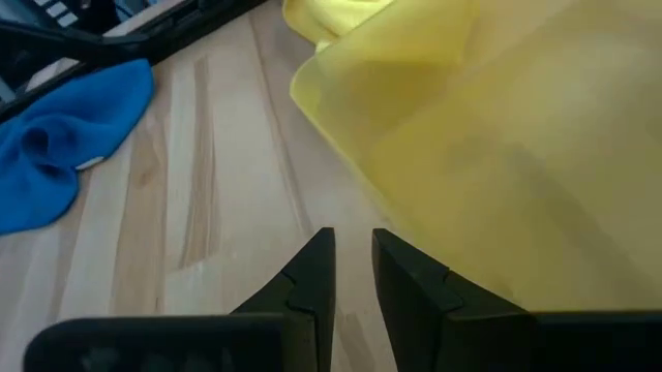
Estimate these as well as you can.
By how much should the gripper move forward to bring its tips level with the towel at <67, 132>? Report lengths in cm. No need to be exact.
approx. 23 centimetres

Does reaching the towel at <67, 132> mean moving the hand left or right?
left

